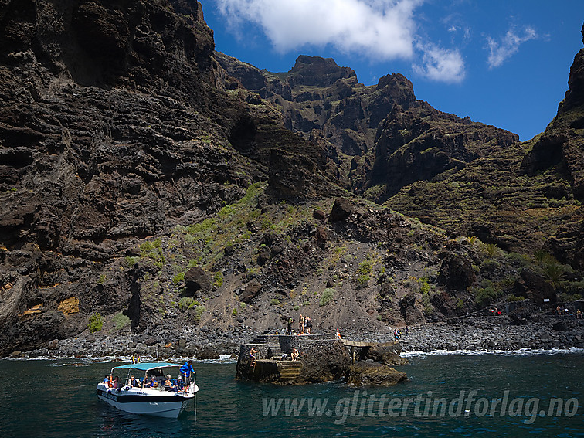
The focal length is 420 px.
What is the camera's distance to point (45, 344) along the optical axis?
50200 millimetres

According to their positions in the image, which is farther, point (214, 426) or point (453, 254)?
point (453, 254)

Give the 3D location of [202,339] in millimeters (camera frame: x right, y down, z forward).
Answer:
(-10430, 14132, 49246)

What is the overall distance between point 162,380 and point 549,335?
38.0 meters

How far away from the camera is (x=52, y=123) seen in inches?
2462

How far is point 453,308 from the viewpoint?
51.5m

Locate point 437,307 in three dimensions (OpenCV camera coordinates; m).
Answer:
(18.35, 11.19, 52.22)

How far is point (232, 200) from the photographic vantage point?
77203 mm

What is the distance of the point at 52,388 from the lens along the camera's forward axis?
28.9 m

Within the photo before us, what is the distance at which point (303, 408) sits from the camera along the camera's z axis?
2186 centimetres

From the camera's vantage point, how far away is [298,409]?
21.8m

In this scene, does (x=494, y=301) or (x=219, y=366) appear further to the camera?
(x=494, y=301)

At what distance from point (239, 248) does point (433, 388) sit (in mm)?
42995

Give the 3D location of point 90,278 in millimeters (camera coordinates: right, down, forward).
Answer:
(-27743, 8223, 58360)

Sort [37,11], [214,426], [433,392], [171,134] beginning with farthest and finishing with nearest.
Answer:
[171,134] > [37,11] > [433,392] > [214,426]

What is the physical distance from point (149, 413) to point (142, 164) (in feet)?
177

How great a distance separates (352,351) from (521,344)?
18852 millimetres

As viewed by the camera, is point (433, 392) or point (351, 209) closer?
point (433, 392)

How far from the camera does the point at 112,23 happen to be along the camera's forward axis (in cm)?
7247

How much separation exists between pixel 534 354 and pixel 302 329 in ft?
68.8

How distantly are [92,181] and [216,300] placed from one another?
27285mm

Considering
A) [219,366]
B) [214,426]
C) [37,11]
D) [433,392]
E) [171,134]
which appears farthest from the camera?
[171,134]

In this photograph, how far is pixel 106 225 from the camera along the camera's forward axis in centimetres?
6359
